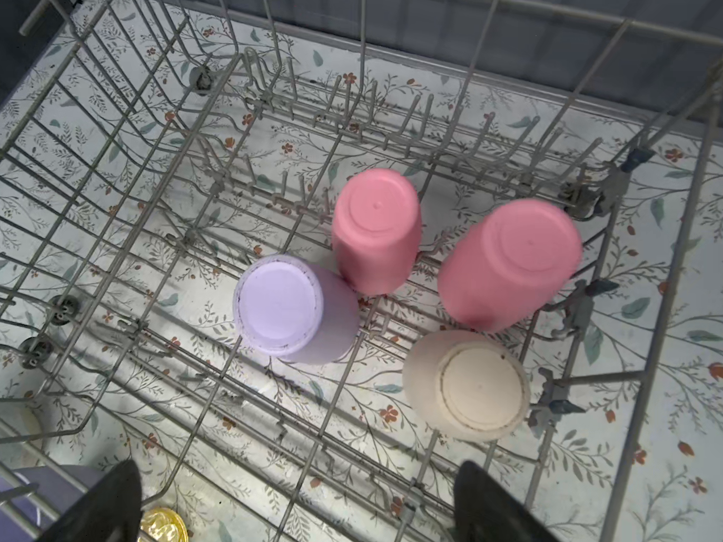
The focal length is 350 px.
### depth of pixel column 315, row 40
approx. 507 millimetres

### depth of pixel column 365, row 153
approx. 450 millimetres

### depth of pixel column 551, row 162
approx. 450 millimetres

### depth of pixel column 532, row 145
approx. 452 millimetres

